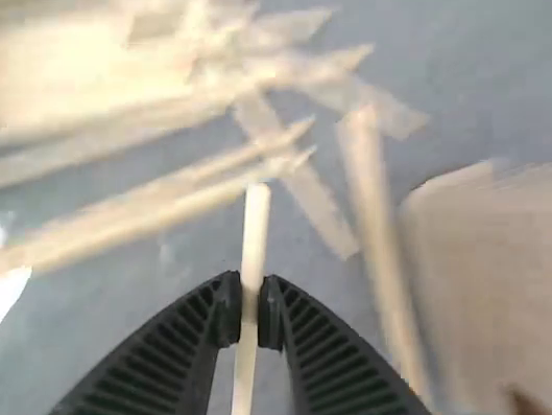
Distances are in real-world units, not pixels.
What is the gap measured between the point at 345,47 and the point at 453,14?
0.069 meters

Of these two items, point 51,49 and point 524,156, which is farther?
point 524,156

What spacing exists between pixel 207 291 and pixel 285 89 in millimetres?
169

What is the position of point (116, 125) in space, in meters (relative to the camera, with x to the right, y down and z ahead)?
(-0.084, -0.043, 0.249)

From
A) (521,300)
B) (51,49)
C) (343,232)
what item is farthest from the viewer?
(343,232)

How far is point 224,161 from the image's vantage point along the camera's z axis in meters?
0.261

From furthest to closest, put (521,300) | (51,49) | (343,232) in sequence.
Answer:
1. (343,232)
2. (51,49)
3. (521,300)

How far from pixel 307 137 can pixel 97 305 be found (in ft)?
0.481

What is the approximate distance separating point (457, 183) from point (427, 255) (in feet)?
0.142

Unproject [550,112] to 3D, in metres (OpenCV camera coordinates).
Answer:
(0.168, -0.058, 0.294)

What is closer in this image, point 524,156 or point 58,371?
point 58,371

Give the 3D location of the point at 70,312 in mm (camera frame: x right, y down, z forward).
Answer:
(-109, 55, 250)

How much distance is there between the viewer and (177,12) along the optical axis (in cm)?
25.0

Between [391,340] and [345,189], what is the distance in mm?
94

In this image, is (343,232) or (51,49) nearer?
(51,49)

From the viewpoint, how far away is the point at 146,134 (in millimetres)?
252

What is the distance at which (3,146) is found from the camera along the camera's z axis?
240 millimetres

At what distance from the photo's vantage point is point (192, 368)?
96 millimetres

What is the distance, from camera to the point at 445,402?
0.292 m

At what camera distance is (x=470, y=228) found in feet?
0.718

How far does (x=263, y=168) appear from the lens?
26.5 centimetres

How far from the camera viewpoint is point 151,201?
254mm

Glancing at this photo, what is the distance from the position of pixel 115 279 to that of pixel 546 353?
0.675ft
